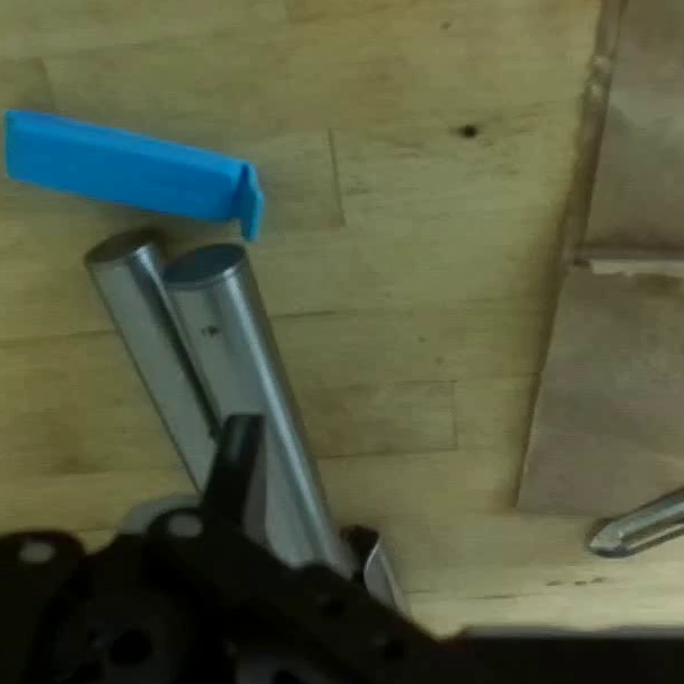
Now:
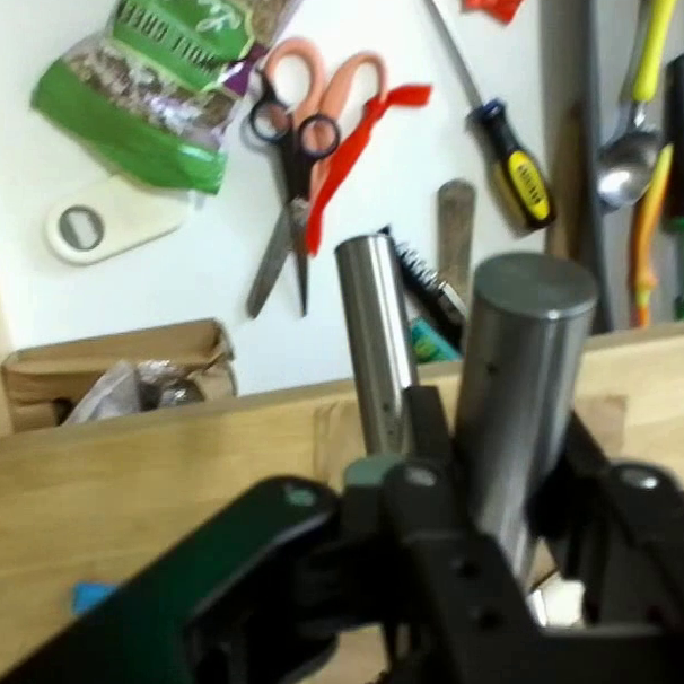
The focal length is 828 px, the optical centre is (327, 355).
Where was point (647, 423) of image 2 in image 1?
out of view
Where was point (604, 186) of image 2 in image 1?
out of view
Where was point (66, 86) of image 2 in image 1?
out of view
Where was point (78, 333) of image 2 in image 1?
out of view
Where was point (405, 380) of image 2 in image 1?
moved
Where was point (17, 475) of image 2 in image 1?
out of view
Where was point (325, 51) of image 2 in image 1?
out of view
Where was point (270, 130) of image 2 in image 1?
out of view
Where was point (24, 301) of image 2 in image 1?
out of view
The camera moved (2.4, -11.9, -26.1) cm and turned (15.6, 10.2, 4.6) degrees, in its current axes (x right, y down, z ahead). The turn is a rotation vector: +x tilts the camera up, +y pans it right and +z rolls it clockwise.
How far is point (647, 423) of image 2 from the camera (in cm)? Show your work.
Same point in image 1: out of view, so can't triangulate
Depth by eye ≈ 44.9 cm
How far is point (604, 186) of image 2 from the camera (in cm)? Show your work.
Same point in image 1: out of view, so can't triangulate
Depth by eye ≈ 57.6 cm
